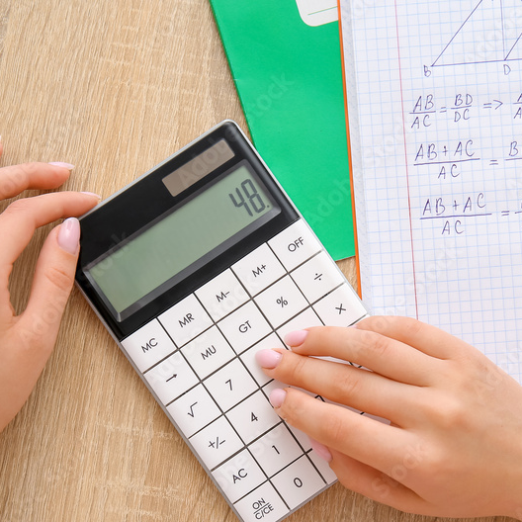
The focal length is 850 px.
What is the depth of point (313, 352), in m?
0.378
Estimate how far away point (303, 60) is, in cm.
41.1
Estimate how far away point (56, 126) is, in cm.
40.4
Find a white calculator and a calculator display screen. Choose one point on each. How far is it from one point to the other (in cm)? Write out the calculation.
White calculator: pixel (216, 310), depth ≈ 39.0 cm
Calculator display screen: pixel (180, 238), depth ≈ 39.1 cm
Difference across the image ≈ 3.7 cm
Depth difference = 39.1 - 39.0 = 0.1 cm
Distance = √(difference across the image² + depth difference²) = √(3.7² + 0.1²) = 3.7 cm
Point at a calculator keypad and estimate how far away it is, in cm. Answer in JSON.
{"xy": [232, 377], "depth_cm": 38.9}
